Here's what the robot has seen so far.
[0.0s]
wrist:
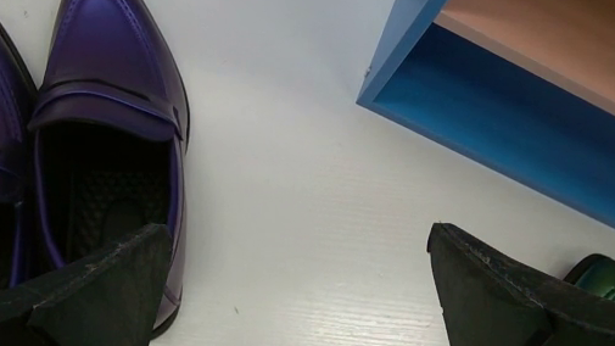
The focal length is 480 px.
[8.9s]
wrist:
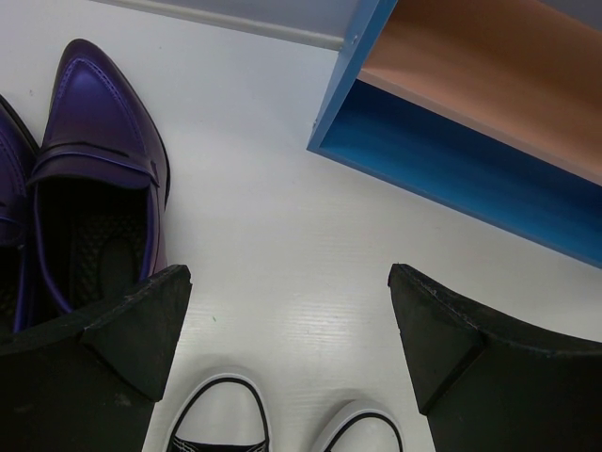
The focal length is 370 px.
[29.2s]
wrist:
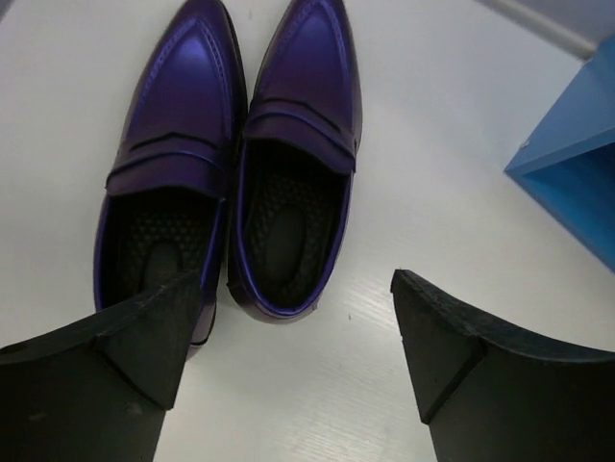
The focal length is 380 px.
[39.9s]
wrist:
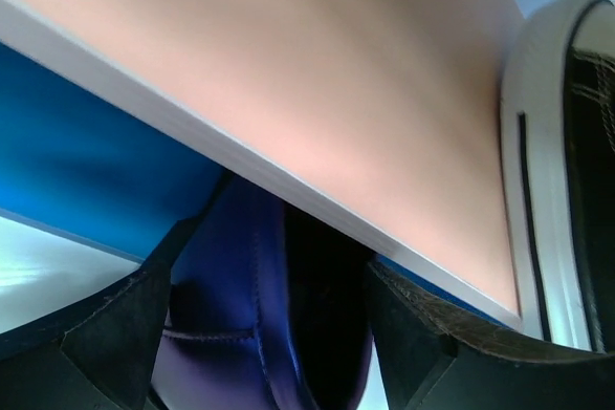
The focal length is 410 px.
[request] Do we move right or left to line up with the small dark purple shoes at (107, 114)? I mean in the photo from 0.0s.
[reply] Left.
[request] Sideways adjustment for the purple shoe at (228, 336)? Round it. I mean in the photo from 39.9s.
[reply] Left by 1 centimeter.
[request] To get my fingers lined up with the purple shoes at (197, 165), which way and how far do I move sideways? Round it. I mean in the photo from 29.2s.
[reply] Left by 7 centimeters.
